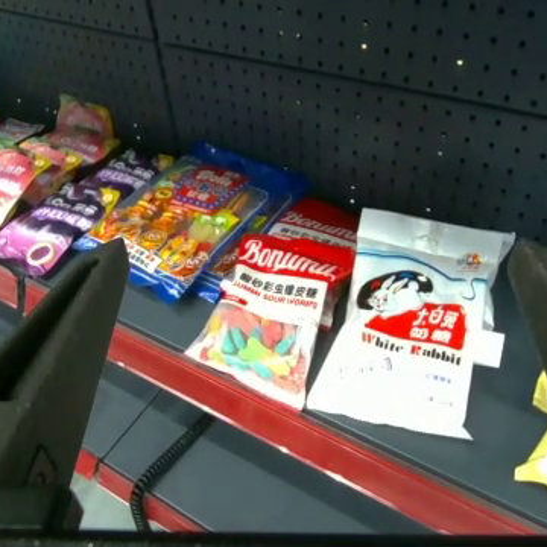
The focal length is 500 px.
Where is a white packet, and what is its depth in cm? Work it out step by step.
Location: (395, 373)
Edge pixels: (348, 307), (480, 337)
Size in the image = √((480 - 348)² + (337 - 307)²) = 135 px
Real size ≈ 12.0 cm
Depth = focal length · real size / size in the image = 500 · 12.0 / 135 = 44.4 cm
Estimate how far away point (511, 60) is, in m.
0.45
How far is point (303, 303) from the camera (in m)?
0.48
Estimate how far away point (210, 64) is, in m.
0.61
